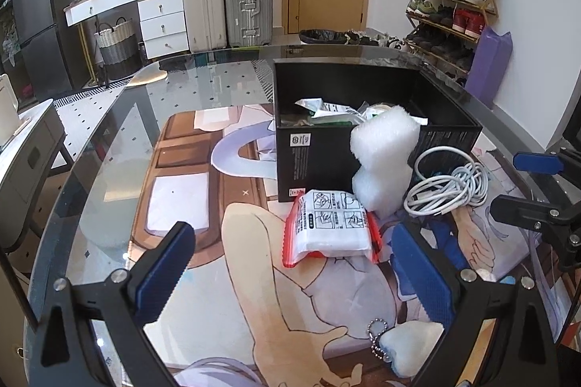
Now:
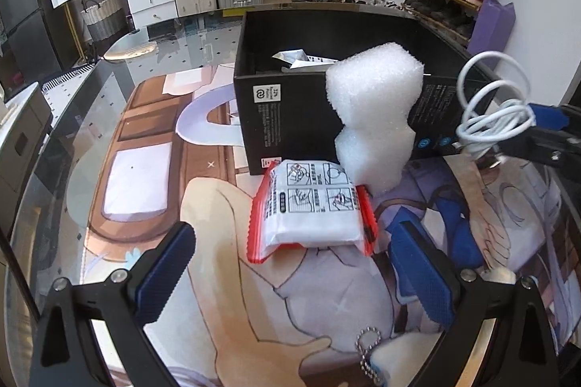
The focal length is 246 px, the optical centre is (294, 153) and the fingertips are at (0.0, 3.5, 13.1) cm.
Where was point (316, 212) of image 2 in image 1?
[336, 229]
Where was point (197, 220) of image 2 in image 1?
[235, 237]
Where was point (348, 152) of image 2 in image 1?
[363, 187]
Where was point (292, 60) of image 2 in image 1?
[314, 108]
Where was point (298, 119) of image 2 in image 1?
[321, 159]
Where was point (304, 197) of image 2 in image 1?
[327, 217]
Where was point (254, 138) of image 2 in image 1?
[285, 172]
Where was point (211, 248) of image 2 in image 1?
[248, 258]
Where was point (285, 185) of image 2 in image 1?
[312, 209]
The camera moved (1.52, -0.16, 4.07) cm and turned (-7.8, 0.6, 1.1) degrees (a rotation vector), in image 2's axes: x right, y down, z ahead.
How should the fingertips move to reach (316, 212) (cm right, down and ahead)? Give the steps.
Same point in image 1: (336, 229)
Lens distortion: too large to triangulate
Estimated depth ≈ 11.7 cm
Right of the camera = (x − centre x) × depth ÷ focal length = (316 − 294) × 11.7 ÷ 246 = 1.0 cm
Down from the camera = (y − centre y) × depth ÷ focal length = (212 − 153) × 11.7 ÷ 246 = 2.8 cm
From the fingertips = (right, down, depth) − fingertips = (1.0, 2.8, 11.7) − (0.0, 3.5, 13.1) = (1.0, -0.7, -1.4) cm
Between the fingers? yes
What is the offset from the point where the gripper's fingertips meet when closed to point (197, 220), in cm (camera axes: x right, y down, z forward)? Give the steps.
Same point in image 1: (235, 237)
Lens distortion: too large to triangulate
Estimated depth ≈ 13.7 cm
Right of the camera ≈ -5.9 cm
Down from the camera ≈ 4.1 cm
From the fingertips = (right, down, depth) − fingertips = (-5.9, 4.1, 13.7) − (0.0, 3.5, 13.1) = (-5.9, 0.6, 0.6) cm
Between the fingers? no
